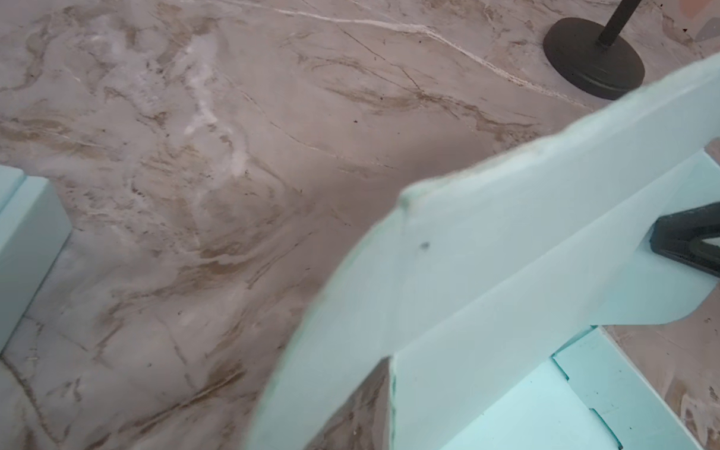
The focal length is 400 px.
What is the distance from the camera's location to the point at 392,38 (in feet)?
1.34

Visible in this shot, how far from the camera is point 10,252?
0.19m

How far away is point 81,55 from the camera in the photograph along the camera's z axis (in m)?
0.32

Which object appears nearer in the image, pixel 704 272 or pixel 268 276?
pixel 704 272

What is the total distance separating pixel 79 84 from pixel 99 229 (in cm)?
11.7

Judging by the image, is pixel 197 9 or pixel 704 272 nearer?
pixel 704 272

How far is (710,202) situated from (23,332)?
1.016ft

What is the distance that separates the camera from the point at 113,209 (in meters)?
0.25

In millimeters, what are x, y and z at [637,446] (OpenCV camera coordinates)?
(151, 112, 193)

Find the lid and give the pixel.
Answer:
[537, 209]

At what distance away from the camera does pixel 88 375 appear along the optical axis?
0.646 ft

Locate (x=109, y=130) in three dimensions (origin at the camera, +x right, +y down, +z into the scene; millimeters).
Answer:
(-161, -54, 286)

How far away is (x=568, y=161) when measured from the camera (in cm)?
8.6

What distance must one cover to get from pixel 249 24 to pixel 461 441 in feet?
1.16

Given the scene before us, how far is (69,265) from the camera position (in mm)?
228

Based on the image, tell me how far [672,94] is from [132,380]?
23.6cm

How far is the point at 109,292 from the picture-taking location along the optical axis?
0.731 ft

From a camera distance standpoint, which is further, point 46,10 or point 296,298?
point 46,10
